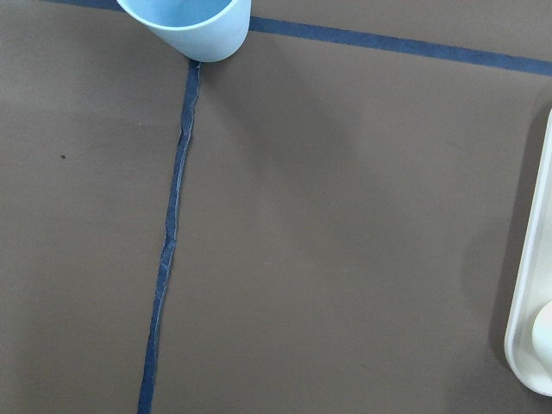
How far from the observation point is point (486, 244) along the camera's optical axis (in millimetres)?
284

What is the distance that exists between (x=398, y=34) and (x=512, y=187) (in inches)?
5.32

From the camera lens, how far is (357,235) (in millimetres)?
286

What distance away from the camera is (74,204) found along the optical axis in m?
0.29

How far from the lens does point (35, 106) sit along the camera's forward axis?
0.29 meters

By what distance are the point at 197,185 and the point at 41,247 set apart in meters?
0.12

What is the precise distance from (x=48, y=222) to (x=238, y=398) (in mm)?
187

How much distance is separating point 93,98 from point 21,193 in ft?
0.28

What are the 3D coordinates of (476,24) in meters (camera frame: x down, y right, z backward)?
(-0.130, 0.140, -0.280)

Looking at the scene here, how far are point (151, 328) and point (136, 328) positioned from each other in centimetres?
1.1

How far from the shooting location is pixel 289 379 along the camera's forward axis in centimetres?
28.9

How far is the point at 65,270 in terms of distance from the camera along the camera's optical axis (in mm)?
291

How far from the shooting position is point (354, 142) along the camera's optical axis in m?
0.28

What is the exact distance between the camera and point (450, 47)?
28.1 centimetres

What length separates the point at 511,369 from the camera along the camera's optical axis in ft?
0.93

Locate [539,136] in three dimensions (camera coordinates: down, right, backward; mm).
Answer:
(-51, 185, -281)

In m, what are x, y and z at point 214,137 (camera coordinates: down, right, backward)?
(-0.051, -0.044, -0.286)

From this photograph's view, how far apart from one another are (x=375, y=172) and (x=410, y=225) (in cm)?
4.5
